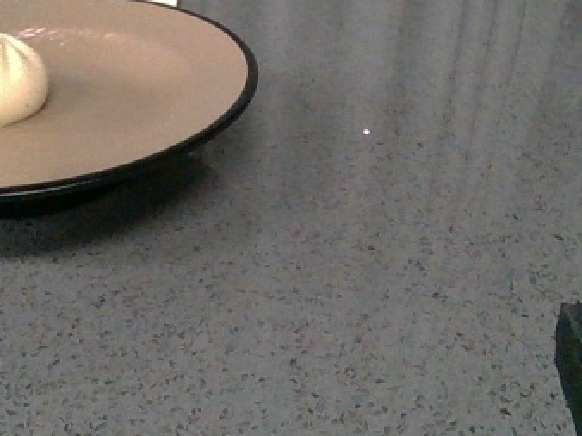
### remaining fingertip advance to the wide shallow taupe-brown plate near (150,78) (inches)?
About 10.4 in.

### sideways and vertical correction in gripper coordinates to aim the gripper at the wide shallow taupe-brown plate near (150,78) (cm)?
Move the gripper 3.9 cm to the left and 7.2 cm down.

